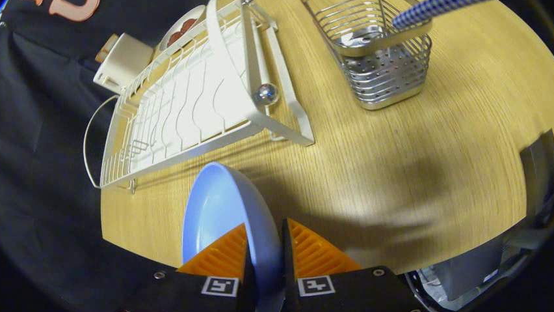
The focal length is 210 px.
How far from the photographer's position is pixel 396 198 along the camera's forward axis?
15.5 cm

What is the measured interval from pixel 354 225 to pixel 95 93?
111.7 centimetres

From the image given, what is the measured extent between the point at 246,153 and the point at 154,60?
0.277 meters

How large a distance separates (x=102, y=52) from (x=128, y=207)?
1.766 ft

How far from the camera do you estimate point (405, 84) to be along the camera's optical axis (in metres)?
0.139

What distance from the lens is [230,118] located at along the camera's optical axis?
0.886 ft

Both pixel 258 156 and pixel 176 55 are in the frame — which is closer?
pixel 258 156

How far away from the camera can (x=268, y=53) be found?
26.8cm

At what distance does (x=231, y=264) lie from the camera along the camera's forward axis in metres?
0.092

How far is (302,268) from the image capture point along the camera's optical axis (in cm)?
8.8

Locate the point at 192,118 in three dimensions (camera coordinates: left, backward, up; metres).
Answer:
(0.134, -0.312, 0.065)

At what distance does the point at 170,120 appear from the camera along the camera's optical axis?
0.351 meters

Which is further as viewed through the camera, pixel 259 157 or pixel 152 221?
pixel 152 221

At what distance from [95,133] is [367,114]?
109.6 centimetres

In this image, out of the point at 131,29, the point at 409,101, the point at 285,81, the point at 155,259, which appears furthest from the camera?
the point at 131,29

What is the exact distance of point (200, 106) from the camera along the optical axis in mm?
313

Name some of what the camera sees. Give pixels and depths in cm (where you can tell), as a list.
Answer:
- dish rack (196, 94): 32.7 cm
- worktop (430, 166): 14.4 cm
- plate (225, 211)
- basket (372, 48): 9.1 cm
- spoon (440, 2)

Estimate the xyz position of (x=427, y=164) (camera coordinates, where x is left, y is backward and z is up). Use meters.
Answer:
(-0.126, -0.146, -0.012)
